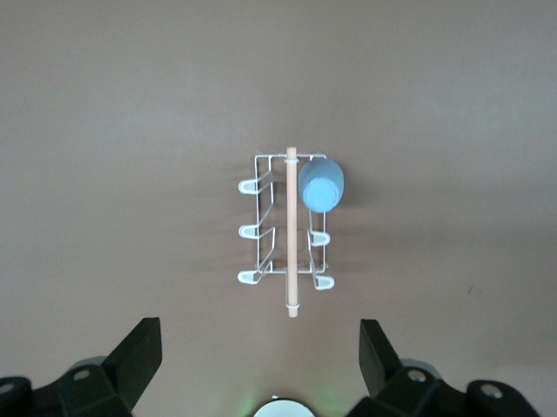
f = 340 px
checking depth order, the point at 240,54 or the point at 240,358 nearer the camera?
The point at 240,54

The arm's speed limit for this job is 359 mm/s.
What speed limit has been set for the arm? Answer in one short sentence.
The arm's speed limit is 359 mm/s.

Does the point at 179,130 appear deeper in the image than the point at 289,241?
Yes

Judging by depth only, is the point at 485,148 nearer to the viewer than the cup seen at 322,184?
No

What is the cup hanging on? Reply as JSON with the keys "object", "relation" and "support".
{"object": "cup", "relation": "on", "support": "white wire rack"}

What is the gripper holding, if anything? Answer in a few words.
Nothing, it is empty.

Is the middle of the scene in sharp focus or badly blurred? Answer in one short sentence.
The middle of the scene is in fairly sharp focus.

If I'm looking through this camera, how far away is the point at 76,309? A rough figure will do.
71 cm

